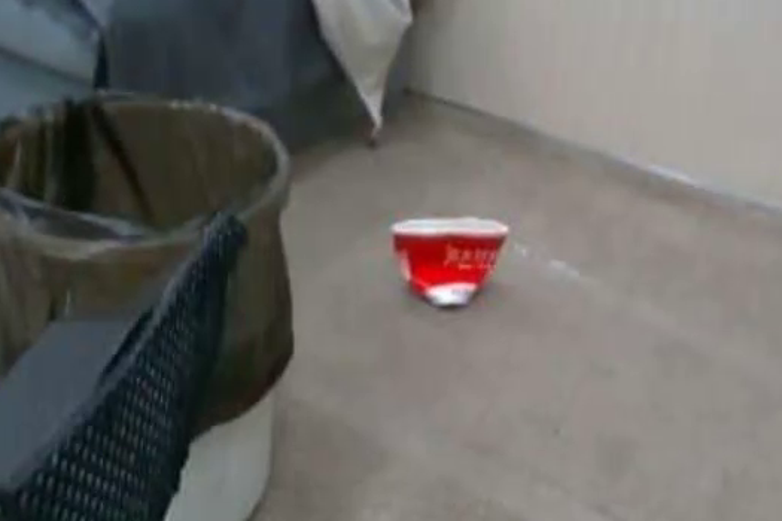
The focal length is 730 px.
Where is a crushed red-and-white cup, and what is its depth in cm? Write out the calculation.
Position in the image: (444, 253)
Endpoints: (399, 262), (495, 262)
Span in the image = 495 - 399 = 96 px
True span ≈ 13.1 cm
Distance from the camera = focal length · true span / span in the image = 730 · 13.1 / 96 = 99.6 cm
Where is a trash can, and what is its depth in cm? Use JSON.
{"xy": [102, 235], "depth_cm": 48.9}
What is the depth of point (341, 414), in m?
0.803
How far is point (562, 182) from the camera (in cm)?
136.3
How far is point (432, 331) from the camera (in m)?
0.950
